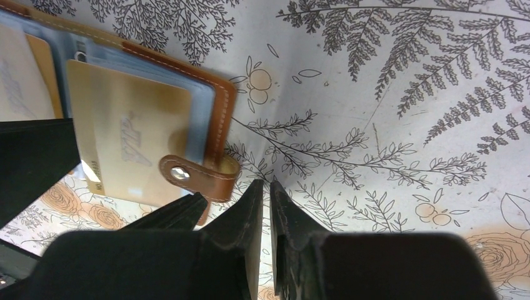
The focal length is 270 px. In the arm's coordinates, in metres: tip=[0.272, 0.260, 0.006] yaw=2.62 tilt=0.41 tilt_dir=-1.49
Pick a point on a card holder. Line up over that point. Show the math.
Card holder: pixel (197, 169)
Going straight down, the gripper lands at: (267, 183)
Gap right in the picture ≈ -0.031 m
Gap up in the picture ≈ 0.017 m
Picture right, in the arm's axes = (cos(yaw), sin(yaw)) = (cos(2.62), sin(2.62)) = (-0.867, 0.498)
Picture up, in the arm's axes = (-sin(yaw), cos(yaw)) = (-0.498, -0.867)
Move = gap right · picture right + gap up · picture up = -0.031 · (-0.867, 0.498) + 0.017 · (-0.498, -0.867) = (0.018, -0.030) m
Target = tip + move = (0.272, 0.260) + (0.018, -0.030) = (0.290, 0.230) m
Distance to move = √(0.018² + (-0.030)²) = 0.035 m
Lined up before the move (within 0.02 m)? 0.035 ≥ 0.02, so no
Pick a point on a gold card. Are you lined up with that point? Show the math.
Gold card: pixel (129, 109)
Going straight down, the gripper lands at: (267, 183)
Gap right in the picture ≈ -0.066 m
Gap up in the picture ≈ 0.044 m
Picture right, in the arm's axes = (cos(yaw), sin(yaw)) = (cos(2.62), sin(2.62)) = (-0.867, 0.498)
Picture up, in the arm's axes = (-sin(yaw), cos(yaw)) = (-0.498, -0.867)
Move = gap right · picture right + gap up · picture up = -0.066 · (-0.867, 0.498) + 0.044 · (-0.498, -0.867) = (0.035, -0.071) m
Target = tip + move = (0.272, 0.260) + (0.035, -0.071) = (0.307, 0.189) m
Distance to move = √(0.035² + (-0.071)²) = 0.079 m
Lined up (within 0.02 m)? 0.079 ≥ 0.02, so no
